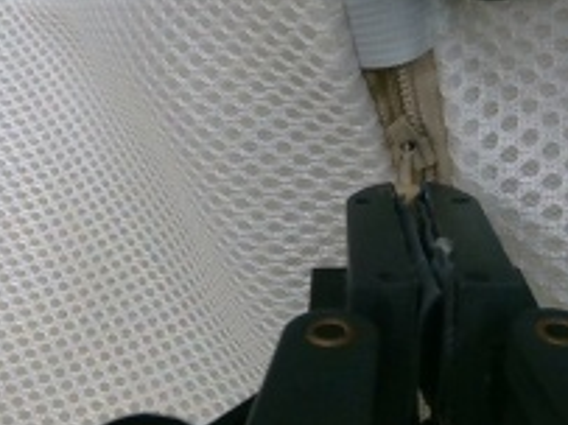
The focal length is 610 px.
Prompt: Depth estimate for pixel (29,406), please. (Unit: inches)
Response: 7.0 inches from the camera.

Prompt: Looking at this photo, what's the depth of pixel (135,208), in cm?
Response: 19.6 centimeters.

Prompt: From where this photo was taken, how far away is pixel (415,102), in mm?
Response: Close to 100 millimeters.

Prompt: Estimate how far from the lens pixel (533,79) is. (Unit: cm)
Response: 10.3 centimeters from the camera.

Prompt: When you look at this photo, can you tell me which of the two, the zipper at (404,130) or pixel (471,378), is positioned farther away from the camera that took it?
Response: It's the zipper at (404,130).

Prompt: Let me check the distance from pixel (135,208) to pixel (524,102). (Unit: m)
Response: About 0.131 meters.

